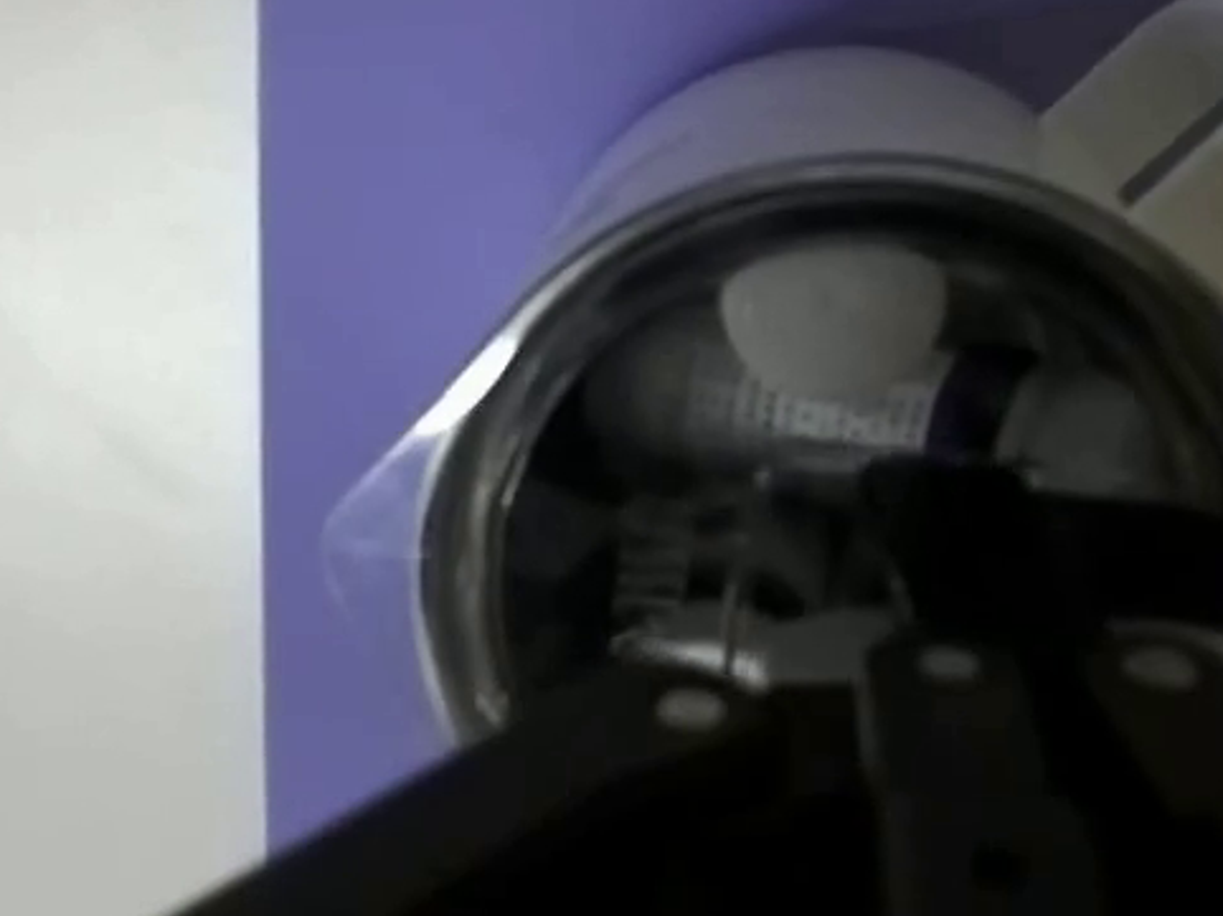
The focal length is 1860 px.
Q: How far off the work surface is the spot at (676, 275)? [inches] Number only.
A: 3.8
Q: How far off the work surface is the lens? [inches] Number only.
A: 10.3
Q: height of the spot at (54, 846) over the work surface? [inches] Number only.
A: 0.0
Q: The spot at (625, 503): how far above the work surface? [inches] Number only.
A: 3.4
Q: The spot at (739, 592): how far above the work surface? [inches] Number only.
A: 3.6
